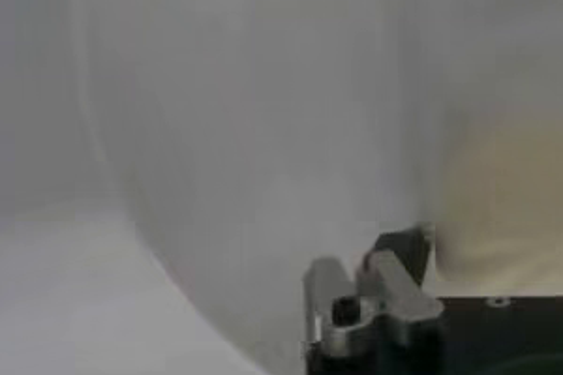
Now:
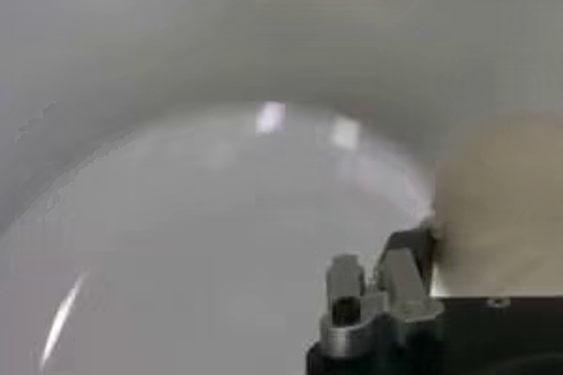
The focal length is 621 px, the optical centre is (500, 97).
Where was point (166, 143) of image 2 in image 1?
out of view
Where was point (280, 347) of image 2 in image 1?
out of view
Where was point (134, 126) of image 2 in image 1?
out of view
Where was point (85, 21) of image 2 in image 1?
out of view
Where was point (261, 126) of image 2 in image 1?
out of view
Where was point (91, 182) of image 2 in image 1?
out of view
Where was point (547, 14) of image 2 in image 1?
out of view
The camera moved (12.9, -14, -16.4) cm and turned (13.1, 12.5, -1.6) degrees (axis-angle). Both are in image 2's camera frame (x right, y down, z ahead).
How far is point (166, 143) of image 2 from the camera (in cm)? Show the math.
Match in image 1: out of view, so can't triangulate
Estimated depth ≈ 37.3 cm
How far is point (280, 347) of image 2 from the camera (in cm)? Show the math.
Match in image 1: out of view, so can't triangulate
Estimated depth ≈ 40.8 cm
